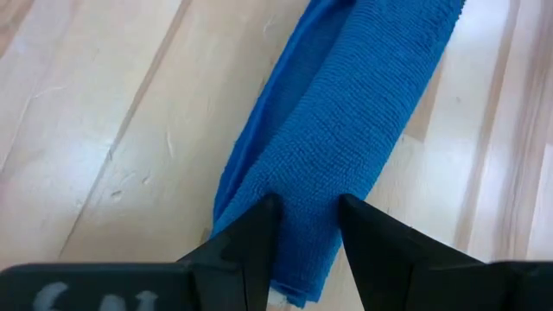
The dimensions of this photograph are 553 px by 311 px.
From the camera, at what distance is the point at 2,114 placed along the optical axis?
0.326 feet

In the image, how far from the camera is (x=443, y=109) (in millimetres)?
150

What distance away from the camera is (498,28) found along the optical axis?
16.1 cm

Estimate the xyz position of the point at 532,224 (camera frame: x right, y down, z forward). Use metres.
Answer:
(0.144, 0.037, 0.157)

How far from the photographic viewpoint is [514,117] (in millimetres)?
161

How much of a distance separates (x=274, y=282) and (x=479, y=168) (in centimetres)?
13.1

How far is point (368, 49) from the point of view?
112 millimetres

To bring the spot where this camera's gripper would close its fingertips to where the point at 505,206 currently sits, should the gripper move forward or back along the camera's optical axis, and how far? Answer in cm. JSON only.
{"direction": "forward", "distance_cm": 4.6}

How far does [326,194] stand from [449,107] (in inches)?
3.89

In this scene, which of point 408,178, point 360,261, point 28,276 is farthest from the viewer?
point 408,178

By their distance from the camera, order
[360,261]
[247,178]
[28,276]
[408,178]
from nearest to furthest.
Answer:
[28,276] < [360,261] < [247,178] < [408,178]

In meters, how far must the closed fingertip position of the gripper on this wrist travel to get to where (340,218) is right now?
0.014

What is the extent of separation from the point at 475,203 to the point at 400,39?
0.330 feet

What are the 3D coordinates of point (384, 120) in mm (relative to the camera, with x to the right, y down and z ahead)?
(41, -15, 109)

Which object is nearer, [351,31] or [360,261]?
[360,261]

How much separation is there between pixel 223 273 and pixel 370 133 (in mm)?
82

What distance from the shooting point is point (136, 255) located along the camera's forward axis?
0.356ft

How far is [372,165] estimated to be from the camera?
0.109 m

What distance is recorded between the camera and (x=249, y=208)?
0.091 metres

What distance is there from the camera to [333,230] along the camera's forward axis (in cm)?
10.3

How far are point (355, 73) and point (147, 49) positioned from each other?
0.085 m

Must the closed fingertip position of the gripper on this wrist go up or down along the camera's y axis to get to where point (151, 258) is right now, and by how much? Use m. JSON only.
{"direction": "down", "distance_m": 0.020}

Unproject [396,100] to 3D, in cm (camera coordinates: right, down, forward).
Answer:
(4.7, -2.3, 11.1)

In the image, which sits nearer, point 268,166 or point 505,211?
point 268,166

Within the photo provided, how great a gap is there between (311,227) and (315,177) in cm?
1.8

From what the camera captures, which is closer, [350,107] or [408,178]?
[350,107]

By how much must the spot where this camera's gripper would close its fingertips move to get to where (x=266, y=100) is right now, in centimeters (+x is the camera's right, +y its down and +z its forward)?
(-1.5, -4.3, 0.7)
